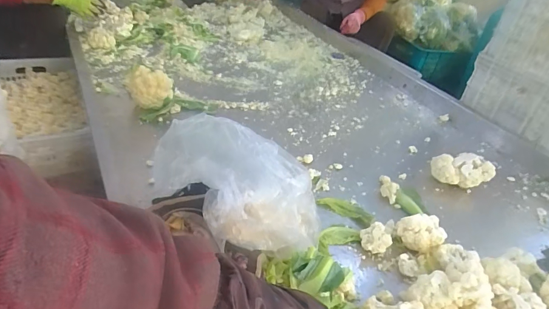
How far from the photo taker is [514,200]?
853 millimetres

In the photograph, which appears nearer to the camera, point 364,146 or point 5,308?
point 5,308

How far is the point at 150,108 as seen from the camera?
1011 mm

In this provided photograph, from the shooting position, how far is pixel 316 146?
982mm

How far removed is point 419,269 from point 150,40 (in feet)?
3.87

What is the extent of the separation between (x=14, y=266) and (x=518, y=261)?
76.9 cm

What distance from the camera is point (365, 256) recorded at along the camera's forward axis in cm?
70.3

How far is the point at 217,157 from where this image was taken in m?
0.61

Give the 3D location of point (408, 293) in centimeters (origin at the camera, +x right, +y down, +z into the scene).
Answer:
(22.1, 23.0, 61.6)

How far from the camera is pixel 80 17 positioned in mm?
1230

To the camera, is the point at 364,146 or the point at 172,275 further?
the point at 364,146

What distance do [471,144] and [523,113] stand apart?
0.14m

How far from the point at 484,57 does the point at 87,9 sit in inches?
47.58

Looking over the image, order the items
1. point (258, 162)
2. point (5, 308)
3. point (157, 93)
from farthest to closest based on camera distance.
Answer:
point (157, 93) → point (258, 162) → point (5, 308)

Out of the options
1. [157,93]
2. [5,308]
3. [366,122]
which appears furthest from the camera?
[366,122]

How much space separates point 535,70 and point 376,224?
1.980 ft

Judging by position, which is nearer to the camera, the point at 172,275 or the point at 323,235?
the point at 172,275

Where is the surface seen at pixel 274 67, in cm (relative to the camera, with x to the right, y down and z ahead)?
(-0.1, -30.9, 132.5)

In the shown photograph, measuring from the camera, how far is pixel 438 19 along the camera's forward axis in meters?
1.59

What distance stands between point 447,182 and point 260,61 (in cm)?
77.7

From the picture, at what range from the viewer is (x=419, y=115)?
1.13 m

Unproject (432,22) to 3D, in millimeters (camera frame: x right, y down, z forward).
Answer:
(674, -564, 1604)

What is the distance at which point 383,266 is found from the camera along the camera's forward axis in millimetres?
687
